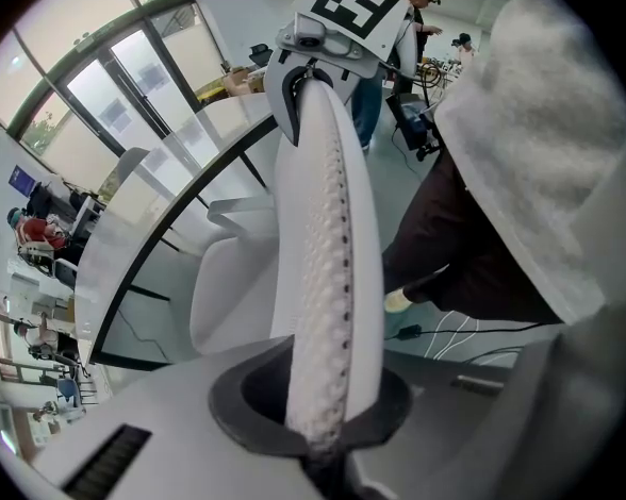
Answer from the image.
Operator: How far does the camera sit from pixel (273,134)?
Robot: About 1673 mm.
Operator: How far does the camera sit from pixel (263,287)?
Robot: About 503 mm.
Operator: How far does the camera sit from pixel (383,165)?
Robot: About 1227 mm.
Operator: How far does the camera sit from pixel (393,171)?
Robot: About 1186 mm.
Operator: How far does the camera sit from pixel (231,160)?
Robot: About 375 mm.
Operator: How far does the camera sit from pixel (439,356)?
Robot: About 640 mm.
